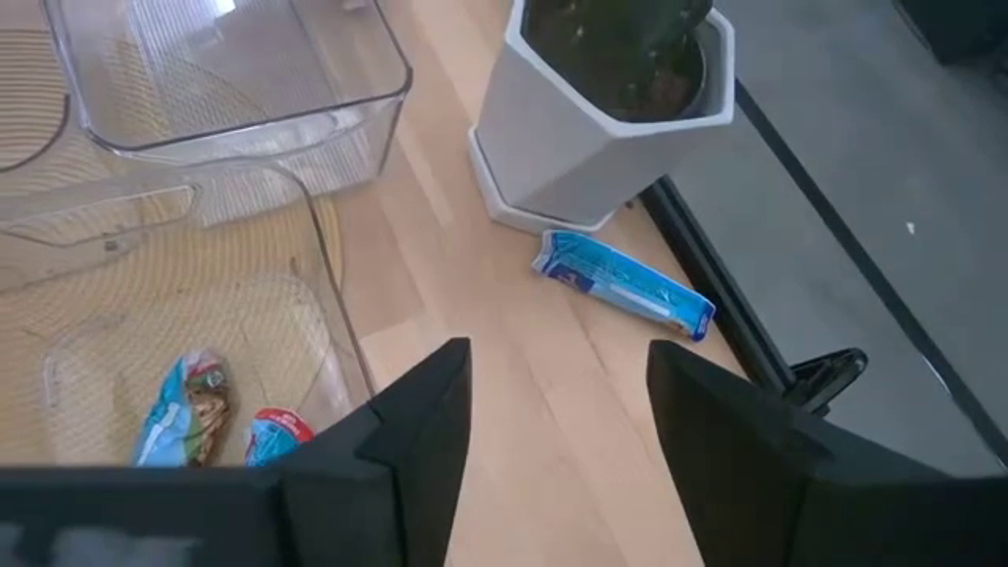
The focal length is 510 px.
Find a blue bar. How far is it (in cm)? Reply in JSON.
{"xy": [622, 284], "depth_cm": 34.9}
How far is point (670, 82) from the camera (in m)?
0.292
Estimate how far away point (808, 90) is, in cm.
185.4
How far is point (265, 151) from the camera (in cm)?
24.5
